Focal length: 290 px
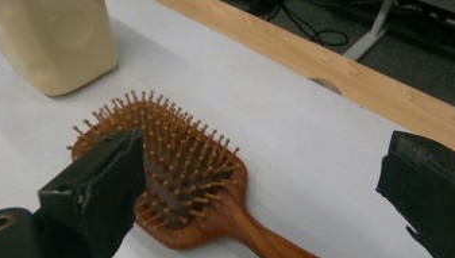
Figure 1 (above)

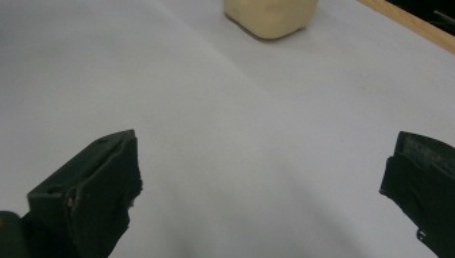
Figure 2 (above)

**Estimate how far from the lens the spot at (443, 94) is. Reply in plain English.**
Around 28.9 cm.

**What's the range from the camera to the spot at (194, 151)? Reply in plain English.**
Somewhere near 21.1 cm.

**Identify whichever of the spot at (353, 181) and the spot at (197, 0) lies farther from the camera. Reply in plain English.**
Looks like the spot at (197, 0).

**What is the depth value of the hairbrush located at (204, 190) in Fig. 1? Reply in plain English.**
The camera is 19.9 cm from the hairbrush located at (204, 190) in Fig. 1.

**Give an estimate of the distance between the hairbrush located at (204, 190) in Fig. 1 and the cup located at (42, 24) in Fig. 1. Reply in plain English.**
Around 17.6 cm.

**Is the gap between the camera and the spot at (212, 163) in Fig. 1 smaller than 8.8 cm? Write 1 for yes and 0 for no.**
0

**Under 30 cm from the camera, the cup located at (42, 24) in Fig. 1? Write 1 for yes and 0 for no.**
1

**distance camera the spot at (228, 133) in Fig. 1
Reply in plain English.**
About 26.0 cm.

